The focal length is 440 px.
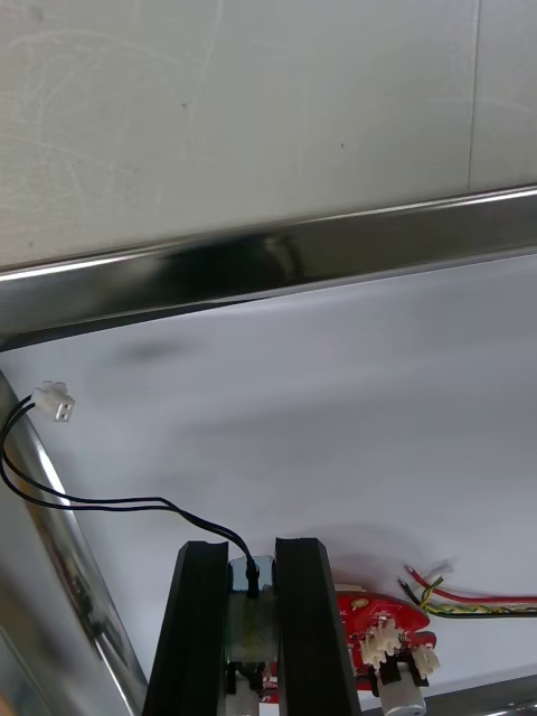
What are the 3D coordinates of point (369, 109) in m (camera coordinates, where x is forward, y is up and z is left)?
(0.099, 0.054, -0.025)

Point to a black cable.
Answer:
(100, 502)

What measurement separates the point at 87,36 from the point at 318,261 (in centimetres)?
6.6

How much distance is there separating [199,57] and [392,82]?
43mm

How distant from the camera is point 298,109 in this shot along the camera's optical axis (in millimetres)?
98

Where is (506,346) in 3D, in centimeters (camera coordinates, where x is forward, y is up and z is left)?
(12.8, 0.0, -7.3)

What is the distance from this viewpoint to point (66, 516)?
0.134 metres

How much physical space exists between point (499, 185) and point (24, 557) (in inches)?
6.39

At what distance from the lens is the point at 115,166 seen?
0.099m

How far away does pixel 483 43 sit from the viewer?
0.313 ft

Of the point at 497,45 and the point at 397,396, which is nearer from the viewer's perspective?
the point at 497,45

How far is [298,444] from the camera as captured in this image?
0.135 meters

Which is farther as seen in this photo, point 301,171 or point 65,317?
point 301,171

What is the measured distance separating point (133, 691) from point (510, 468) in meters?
0.165

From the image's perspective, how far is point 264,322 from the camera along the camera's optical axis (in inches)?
4.58

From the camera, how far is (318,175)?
0.104m

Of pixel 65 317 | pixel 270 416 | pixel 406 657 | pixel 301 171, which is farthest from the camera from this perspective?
pixel 406 657

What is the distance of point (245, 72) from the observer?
94mm
